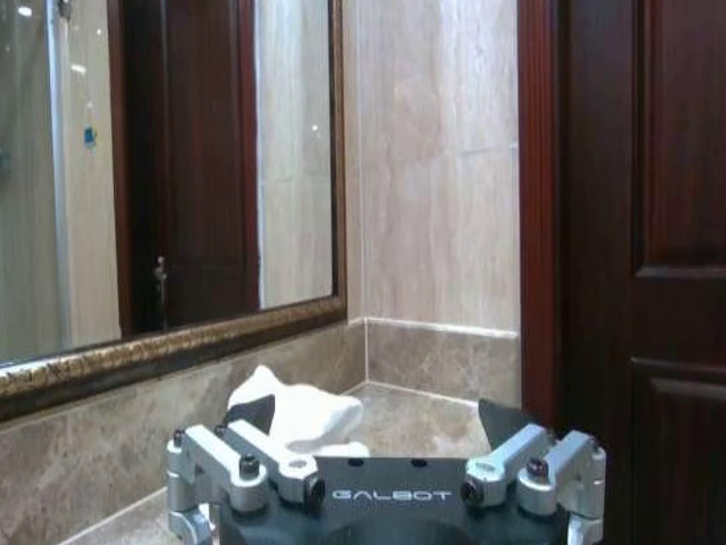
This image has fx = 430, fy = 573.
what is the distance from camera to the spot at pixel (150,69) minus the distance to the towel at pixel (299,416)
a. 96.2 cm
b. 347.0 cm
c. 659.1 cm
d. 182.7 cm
a.
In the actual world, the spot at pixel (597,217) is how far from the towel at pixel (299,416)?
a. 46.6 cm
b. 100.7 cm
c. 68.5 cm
c.
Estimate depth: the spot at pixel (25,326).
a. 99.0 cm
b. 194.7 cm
b.
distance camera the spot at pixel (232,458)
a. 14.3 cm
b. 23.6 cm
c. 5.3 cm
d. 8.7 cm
a.
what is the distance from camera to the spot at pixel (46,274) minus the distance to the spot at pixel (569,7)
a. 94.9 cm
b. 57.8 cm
a.
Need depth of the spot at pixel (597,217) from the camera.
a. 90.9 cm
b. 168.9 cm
a.
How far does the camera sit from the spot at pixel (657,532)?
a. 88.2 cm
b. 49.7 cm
a.
